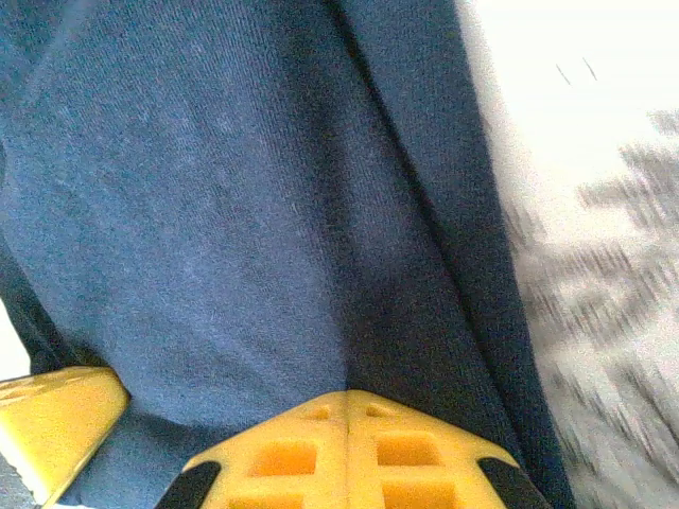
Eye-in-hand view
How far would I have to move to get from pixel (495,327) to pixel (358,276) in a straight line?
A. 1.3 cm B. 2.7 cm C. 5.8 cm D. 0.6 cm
B.
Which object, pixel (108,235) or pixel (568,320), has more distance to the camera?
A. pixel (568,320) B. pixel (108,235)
B.
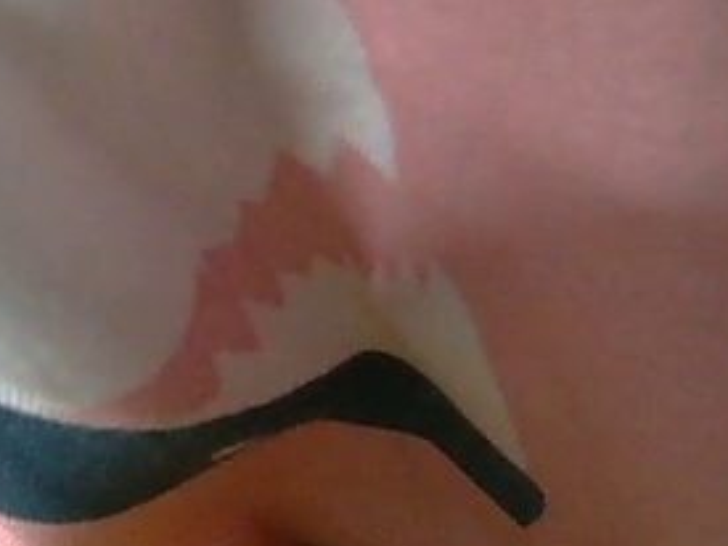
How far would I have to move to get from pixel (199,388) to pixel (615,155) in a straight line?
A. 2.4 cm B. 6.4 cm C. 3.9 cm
C.
